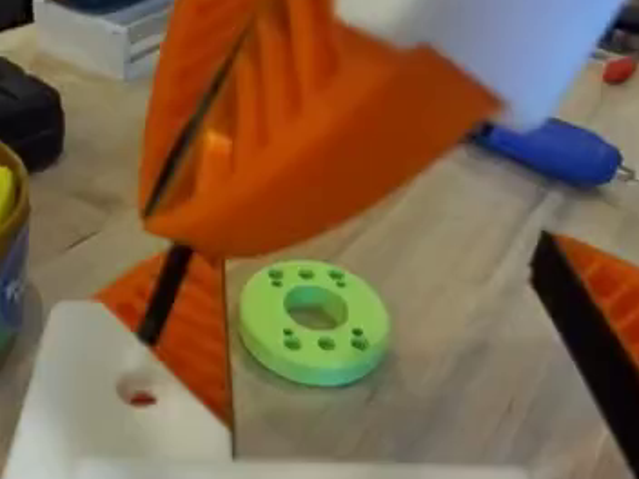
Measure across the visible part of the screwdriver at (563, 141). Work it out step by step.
Physical size: about 4.6 cm
Opposite edges: (551, 176), (570, 123)
Apparent size = sqrt((570 - 551)^2 + (176 - 123)^2) = 56 px
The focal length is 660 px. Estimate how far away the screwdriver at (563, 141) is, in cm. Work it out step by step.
Distance = focal length * physical size / apparent size = 660 * 4.6 / 56 = 54.2 cm
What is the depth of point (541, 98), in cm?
10.6
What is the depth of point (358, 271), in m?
0.448
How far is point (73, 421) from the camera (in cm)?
11.9
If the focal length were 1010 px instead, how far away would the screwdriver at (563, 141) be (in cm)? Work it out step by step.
Distance = focal length * physical size / apparent size = 1010 * 4.6 / 56 = 83.0 cm
